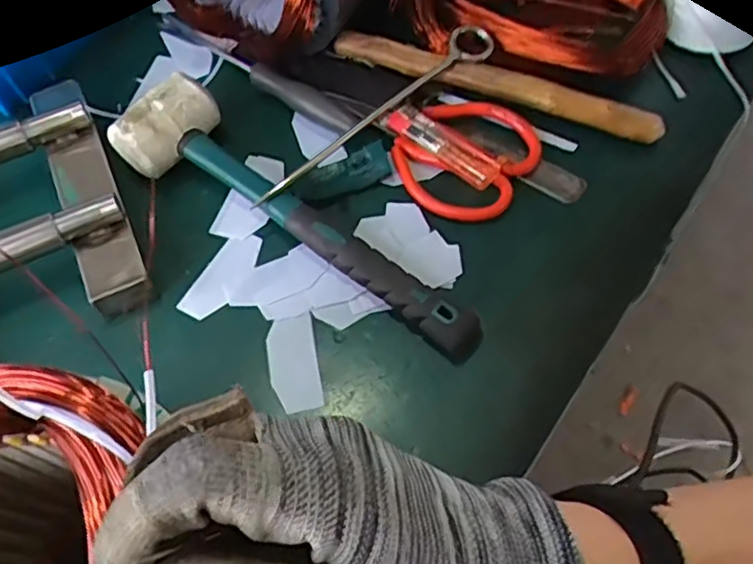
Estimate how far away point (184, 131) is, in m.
0.389
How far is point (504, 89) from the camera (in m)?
0.456
